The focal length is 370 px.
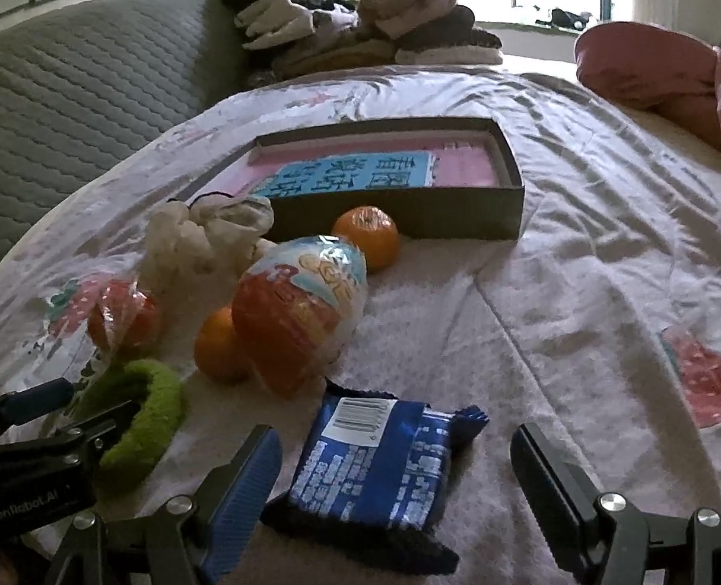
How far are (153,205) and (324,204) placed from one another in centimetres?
29.0

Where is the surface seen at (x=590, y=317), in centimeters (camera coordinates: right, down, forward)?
(11.5, 1.0, 15.7)

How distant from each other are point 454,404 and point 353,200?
0.150m

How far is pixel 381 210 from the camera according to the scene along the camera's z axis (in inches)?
9.32

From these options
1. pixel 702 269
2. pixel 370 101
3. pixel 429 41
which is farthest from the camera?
pixel 429 41

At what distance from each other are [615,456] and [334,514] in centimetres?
10.8

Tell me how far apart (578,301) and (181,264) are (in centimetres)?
22.1

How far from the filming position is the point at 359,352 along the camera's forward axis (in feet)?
0.566

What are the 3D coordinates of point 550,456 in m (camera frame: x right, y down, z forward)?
(0.050, 0.043, 0.079)

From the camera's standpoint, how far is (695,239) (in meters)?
0.199

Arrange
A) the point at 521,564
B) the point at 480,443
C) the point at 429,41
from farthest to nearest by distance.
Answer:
the point at 429,41, the point at 480,443, the point at 521,564

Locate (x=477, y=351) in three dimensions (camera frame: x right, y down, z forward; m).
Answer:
(0.053, 0.027, 0.158)

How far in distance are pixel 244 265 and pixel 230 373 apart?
7.0cm

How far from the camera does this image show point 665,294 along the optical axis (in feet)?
0.534

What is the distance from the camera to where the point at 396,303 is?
19.3 centimetres

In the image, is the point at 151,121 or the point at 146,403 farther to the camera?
the point at 151,121

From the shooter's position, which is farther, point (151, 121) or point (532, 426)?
point (151, 121)

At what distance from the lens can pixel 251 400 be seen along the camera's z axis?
0.160 metres

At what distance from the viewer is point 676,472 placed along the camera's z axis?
8.9 cm

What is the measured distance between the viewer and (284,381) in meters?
0.150

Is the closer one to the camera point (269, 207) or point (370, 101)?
point (269, 207)

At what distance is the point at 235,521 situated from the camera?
0.236ft

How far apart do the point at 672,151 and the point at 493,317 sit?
494 mm
